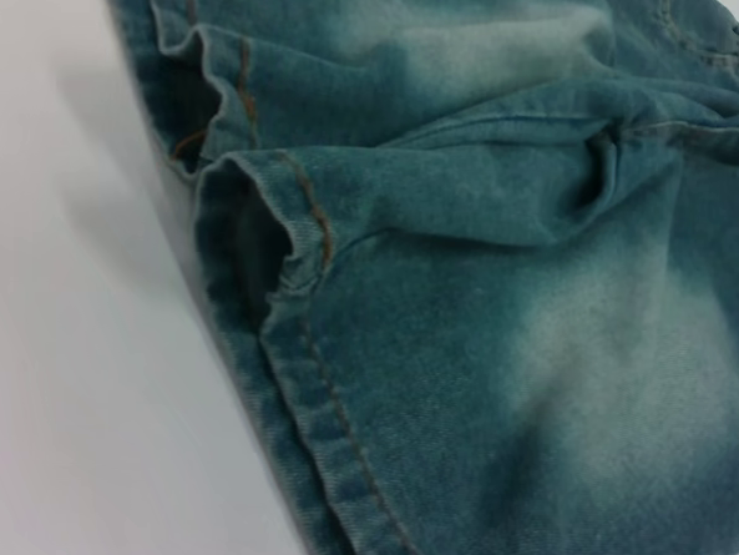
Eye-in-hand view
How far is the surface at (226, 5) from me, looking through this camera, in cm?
27.5

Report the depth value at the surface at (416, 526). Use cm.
21.5

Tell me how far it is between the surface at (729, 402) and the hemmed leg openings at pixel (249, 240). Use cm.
22.9

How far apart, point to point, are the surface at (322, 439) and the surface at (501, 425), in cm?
7.1

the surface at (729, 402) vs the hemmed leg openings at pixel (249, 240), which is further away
surface at (729, 402)

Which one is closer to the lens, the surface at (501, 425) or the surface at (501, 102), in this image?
surface at (501, 425)

